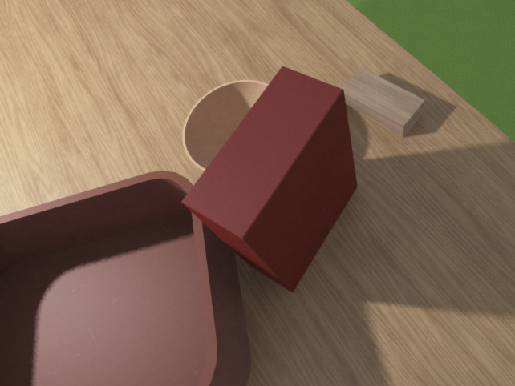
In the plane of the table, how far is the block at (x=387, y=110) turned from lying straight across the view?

approx. 43°

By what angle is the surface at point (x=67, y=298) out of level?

approx. 0°

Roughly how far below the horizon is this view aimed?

approx. 62°

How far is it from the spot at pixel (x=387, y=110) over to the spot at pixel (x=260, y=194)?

approx. 22 centimetres

